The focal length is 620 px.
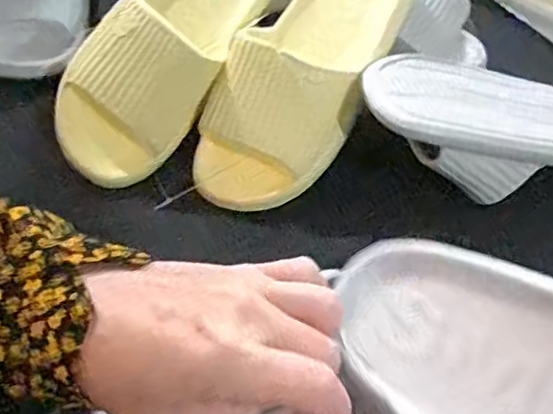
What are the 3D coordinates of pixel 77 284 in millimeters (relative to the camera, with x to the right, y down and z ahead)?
(-81, 32, 258)

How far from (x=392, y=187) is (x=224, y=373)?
306mm

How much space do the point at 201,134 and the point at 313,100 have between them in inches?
3.88

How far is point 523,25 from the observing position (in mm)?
666

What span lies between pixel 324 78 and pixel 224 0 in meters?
0.136

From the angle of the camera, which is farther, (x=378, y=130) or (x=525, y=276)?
(x=378, y=130)

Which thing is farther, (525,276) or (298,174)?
(298,174)

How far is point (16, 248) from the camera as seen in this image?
0.271 metres

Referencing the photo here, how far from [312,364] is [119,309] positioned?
0.258 ft

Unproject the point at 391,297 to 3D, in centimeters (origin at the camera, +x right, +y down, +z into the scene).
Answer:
(5.8, 4.5, 31.2)

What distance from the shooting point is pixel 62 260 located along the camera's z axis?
26.7 cm

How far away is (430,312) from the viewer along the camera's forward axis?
30.2 centimetres

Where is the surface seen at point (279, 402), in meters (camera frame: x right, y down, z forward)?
(0.001, 0.075, 0.243)

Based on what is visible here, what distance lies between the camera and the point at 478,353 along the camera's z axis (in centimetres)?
28.6

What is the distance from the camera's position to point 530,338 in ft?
0.899

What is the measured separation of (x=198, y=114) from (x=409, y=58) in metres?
0.179

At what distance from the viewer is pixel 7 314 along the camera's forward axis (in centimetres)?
25.9

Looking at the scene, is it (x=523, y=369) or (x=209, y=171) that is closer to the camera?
(x=523, y=369)

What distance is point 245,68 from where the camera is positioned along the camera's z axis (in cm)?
46.9

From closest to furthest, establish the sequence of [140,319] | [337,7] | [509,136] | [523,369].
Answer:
[140,319]
[523,369]
[509,136]
[337,7]

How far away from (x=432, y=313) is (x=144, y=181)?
0.284 metres

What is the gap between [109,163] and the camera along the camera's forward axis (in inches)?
19.77

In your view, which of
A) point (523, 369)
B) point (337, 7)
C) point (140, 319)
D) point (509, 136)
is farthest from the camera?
point (337, 7)
